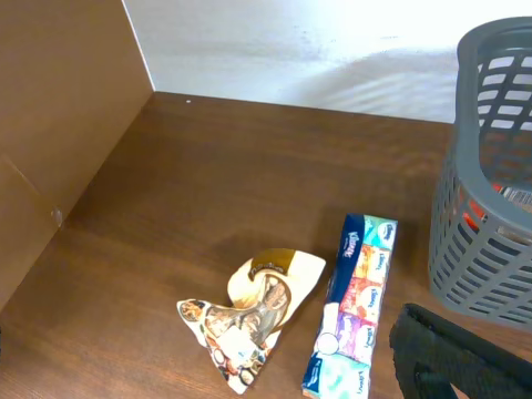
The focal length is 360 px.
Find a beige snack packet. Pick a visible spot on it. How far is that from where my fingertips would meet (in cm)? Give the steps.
Where the fingertips would meet: pixel (209, 328), depth ≈ 9.5 cm
Beige snack packet: pixel (272, 283), depth ≈ 51.8 cm
Ahead = object depth - fingertip depth = 51.8 - 9.5 = 42.3 cm
Right of the fingertips ≈ 8.6 cm
Down from the fingertips ≈ 8.5 cm
Straight-line distance = sqrt(ahead^2 + right^2 + down^2) = sqrt(42.3^2 + 8.6^2 + 8.5^2) = 44.0 cm
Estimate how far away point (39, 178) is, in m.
0.64
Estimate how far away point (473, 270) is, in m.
0.38
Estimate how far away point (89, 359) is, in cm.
54.6
